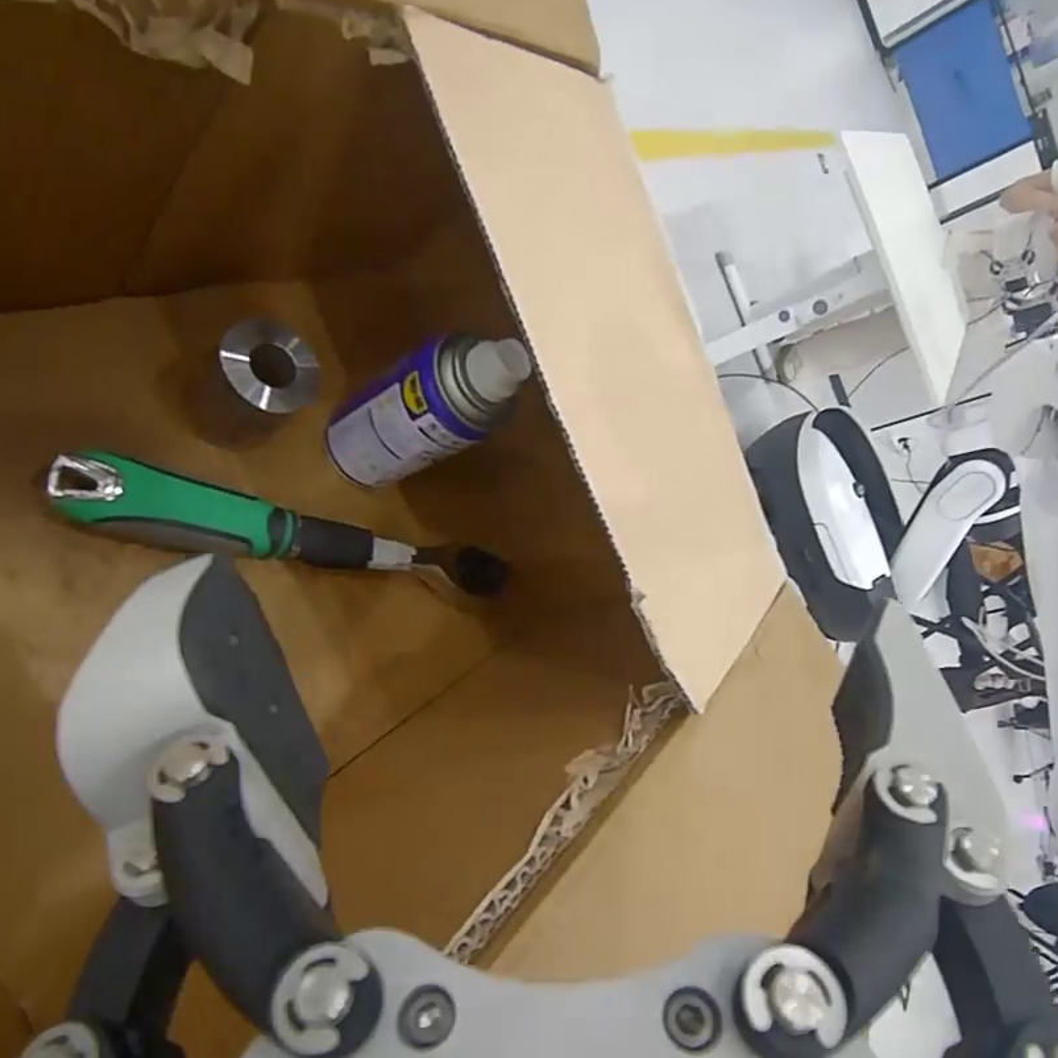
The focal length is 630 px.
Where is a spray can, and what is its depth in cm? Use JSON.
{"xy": [422, 403], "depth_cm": 24.7}
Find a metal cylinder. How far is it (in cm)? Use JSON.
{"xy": [269, 361], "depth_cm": 24.3}
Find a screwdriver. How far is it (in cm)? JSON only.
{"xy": [212, 522], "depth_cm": 24.1}
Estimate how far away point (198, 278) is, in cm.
25.9
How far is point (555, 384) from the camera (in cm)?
18.7
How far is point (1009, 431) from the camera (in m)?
0.391
